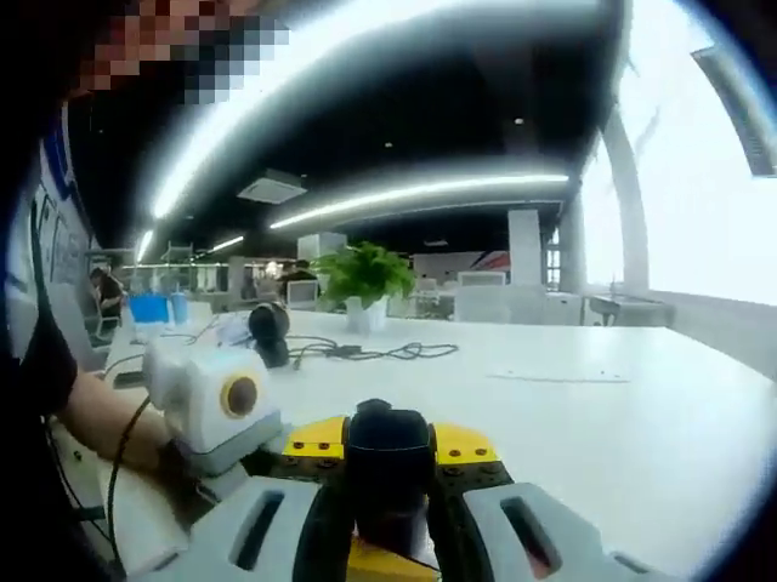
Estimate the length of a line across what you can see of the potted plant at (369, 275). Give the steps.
Actual size: about 26.8 cm
Edge pixels: (337, 304), (395, 253)
Size in pixels = sqrt((395 - 337)^2 + (304 - 253)^2) = 77 px
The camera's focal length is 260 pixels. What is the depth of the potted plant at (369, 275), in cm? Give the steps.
Depth = focal length * actual size / size in pixels = 260 * 26.8 / 77 = 90.5 cm
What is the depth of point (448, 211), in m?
5.009
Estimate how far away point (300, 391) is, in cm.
39.9
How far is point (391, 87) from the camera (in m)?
1.800
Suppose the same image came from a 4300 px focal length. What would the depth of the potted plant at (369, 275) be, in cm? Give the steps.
Depth = focal length * actual size / size in pixels = 4300 * 26.8 / 77 = 1496.6 cm
